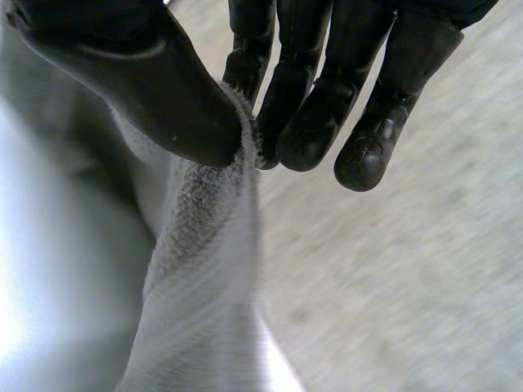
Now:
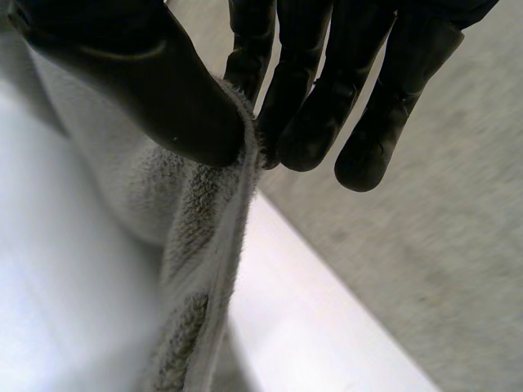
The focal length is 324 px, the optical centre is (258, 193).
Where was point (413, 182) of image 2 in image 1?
[397, 264]
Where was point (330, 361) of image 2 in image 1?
out of view
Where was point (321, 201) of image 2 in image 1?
[285, 268]
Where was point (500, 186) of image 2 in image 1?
[500, 286]
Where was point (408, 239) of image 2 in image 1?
[384, 334]
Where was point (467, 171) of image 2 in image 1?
[462, 262]
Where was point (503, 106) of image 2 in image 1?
[507, 194]
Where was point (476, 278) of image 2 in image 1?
out of view
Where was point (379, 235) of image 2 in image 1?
[349, 323]
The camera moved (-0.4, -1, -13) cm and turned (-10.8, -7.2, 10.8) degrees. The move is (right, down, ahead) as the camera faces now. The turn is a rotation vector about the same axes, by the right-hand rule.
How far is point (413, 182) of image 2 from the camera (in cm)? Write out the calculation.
Same point in image 1: (397, 264)
Lens distortion: small
Corrected for the turn = (397, 264) rotated by (10.8, 7.2, -10.8) degrees = (451, 172)
Parallax in x = 451 - 413 = 38 px
Pixels from centre = 451 - 258 = 193 px
Depth = (focal length · move right - pixels from centre · move ahead) / parallax = (324 · (-0.4) - 193 · (-13)) / 38 = (-129.6 - (-2509)) / 38 = 2379.4 / 38 = 62.6 cm
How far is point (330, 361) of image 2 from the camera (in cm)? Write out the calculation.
Same point in image 1: out of view, so can't triangulate
Depth by eye ≈ 51.6 cm
